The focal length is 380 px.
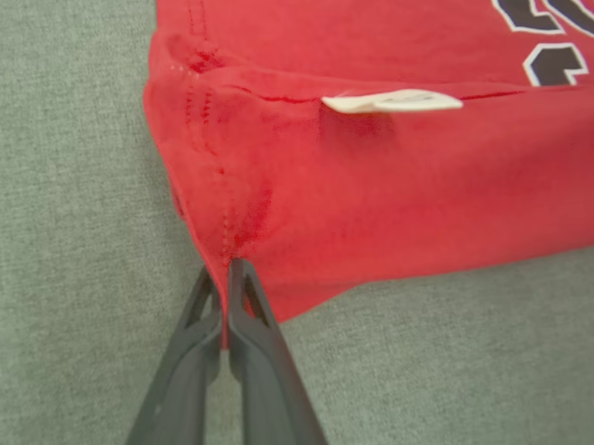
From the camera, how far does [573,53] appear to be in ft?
0.571

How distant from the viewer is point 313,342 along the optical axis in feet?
0.386

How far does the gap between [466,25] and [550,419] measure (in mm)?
147

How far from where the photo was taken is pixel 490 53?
0.164m

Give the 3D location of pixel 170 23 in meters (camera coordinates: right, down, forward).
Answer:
(-0.046, -0.074, 0.135)

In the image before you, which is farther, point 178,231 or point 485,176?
point 485,176

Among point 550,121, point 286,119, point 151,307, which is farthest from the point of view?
point 550,121

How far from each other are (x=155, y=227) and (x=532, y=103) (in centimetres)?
14.1

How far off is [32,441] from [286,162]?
0.110 m

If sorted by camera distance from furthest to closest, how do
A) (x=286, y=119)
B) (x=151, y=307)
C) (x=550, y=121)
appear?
(x=550, y=121), (x=286, y=119), (x=151, y=307)

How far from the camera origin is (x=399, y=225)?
0.131m

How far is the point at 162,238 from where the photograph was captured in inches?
4.38

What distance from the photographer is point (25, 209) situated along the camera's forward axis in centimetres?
10.2

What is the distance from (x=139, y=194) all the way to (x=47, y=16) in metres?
0.082

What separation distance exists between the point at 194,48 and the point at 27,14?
66 millimetres

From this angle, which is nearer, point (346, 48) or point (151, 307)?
point (151, 307)

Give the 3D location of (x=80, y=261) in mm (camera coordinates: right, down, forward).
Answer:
(-64, 12, 103)

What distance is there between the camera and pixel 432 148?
137mm

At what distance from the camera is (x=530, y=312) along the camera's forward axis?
0.142 meters

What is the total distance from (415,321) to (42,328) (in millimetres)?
114

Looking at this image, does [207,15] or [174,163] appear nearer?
[174,163]

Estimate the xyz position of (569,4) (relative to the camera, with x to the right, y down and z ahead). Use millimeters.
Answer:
(118, -96, 186)

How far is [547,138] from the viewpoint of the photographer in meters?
0.147
